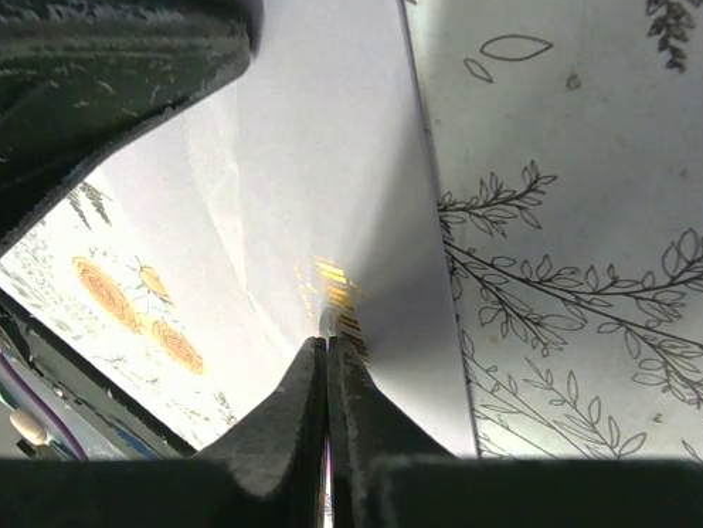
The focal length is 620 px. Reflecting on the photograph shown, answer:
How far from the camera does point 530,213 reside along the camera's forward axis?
0.092 metres

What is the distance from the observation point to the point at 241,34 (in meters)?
0.097

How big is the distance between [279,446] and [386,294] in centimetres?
5.2

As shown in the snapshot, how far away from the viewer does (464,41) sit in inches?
3.18

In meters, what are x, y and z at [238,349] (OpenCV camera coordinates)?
(-0.037, 0.028, 0.197)

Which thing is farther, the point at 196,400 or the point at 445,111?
the point at 196,400

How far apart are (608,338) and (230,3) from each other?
80mm

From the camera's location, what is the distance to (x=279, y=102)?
10.9cm

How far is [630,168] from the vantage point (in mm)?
78

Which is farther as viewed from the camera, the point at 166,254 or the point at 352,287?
the point at 166,254

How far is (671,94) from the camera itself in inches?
2.74

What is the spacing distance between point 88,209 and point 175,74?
0.125 meters

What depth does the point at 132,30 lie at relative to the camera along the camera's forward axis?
79 millimetres

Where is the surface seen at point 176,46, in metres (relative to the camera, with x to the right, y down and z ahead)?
(-0.025, -0.031, 0.087)

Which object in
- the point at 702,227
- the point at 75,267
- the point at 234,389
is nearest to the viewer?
the point at 702,227

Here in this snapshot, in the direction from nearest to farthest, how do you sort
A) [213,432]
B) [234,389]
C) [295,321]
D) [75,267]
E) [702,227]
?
[702,227] < [295,321] < [234,389] < [75,267] < [213,432]

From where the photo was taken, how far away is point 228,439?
0.278ft

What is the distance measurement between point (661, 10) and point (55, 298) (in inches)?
12.11

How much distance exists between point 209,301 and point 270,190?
0.069 meters

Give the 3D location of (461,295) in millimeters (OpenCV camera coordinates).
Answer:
(20, 6, 113)

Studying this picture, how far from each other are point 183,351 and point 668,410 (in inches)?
6.94

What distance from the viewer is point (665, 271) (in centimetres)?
8.4

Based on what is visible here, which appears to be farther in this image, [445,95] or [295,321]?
[295,321]
